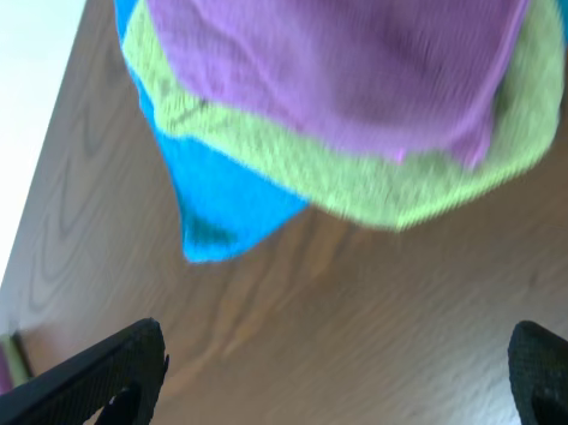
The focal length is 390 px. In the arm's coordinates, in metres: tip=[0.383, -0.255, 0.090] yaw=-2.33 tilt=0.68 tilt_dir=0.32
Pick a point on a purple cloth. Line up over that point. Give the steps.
Purple cloth: pixel (372, 69)
Going straight down, the gripper lands at: (462, 261)
Offset right in the picture ≈ -0.028 m
Offset up in the picture ≈ 0.081 m
Picture right, in the arm's axes = (cos(yaw), sin(yaw)) = (cos(-2.33), sin(-2.33)) = (-0.688, -0.725)
Picture up, in the arm's axes = (-sin(yaw), cos(yaw)) = (0.725, -0.688)
Move = offset right × picture right + offset up × picture up = -0.028 × (-0.688, -0.725) + 0.081 × (0.725, -0.688) = (0.078, -0.035) m
Goal = tip + move = (0.383, -0.255) + (0.078, -0.035) = (0.461, -0.290) m
Distance to move = √(0.078² + (-0.035)²) = 0.085 m
Lined up to begin with (within 0.02 m)? 0.085 ≥ 0.02, so no
